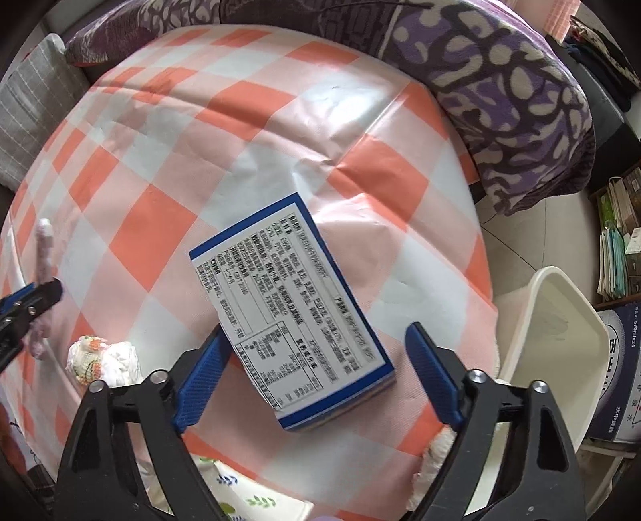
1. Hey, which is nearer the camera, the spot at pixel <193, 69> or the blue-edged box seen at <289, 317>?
the blue-edged box seen at <289, 317>
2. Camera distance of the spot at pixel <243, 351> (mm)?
94 mm
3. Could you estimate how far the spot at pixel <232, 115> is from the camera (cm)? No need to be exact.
14 cm
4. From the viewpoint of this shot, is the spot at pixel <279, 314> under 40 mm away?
no
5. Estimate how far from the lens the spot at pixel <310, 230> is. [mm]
100 mm
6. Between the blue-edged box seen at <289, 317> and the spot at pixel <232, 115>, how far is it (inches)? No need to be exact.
6 in
